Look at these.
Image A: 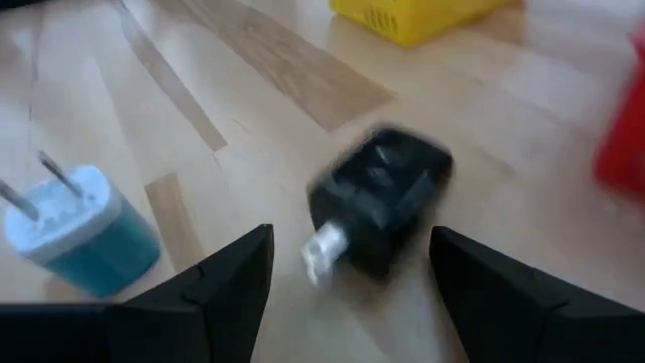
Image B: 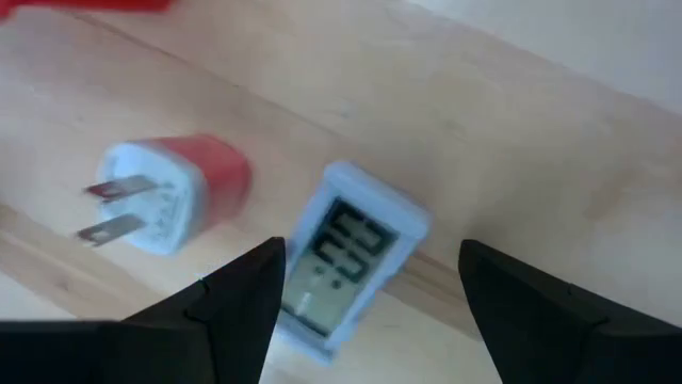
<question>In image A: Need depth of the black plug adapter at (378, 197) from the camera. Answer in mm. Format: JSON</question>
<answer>{"answer_mm": 90}</answer>
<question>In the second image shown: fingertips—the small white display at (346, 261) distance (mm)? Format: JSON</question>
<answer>{"answer_mm": 9}</answer>
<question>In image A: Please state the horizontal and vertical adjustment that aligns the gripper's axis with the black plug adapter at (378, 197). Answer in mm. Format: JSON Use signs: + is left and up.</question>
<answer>{"left_mm": -5, "up_mm": 21}</answer>
